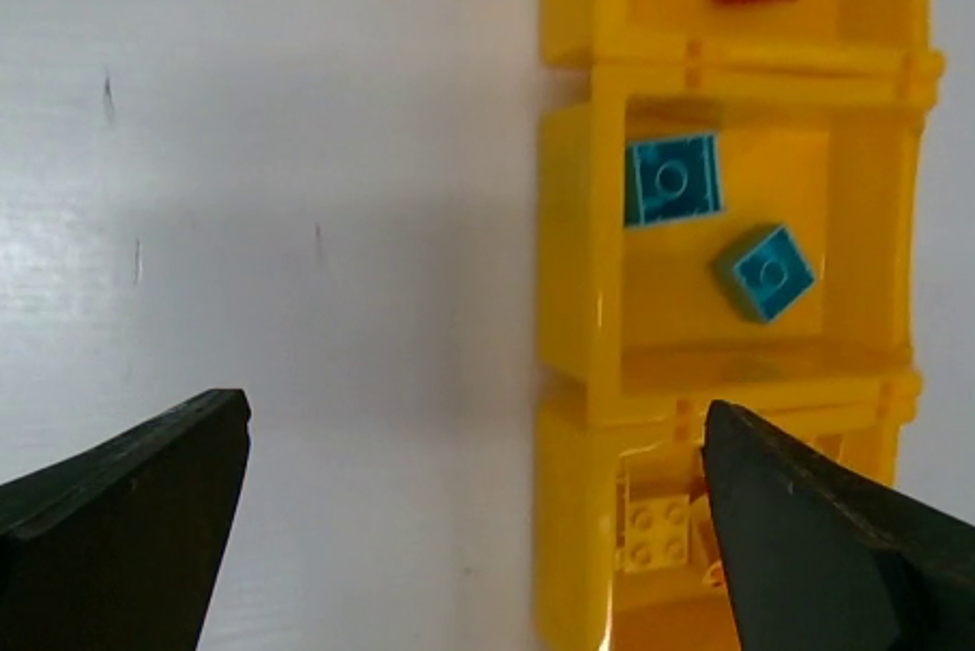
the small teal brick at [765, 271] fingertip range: 25.3 centimetres
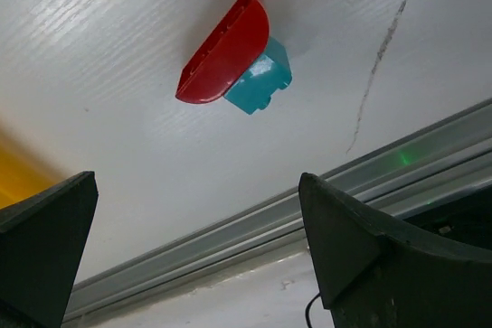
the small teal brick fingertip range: 6.5 centimetres
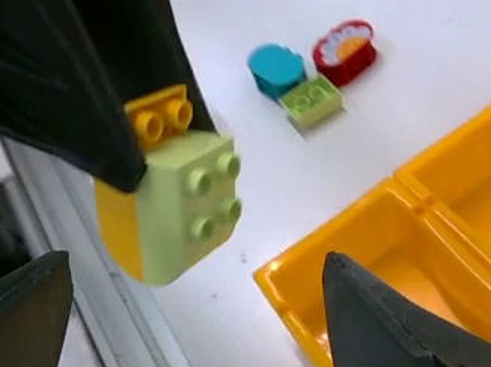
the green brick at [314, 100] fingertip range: 41.6 centimetres
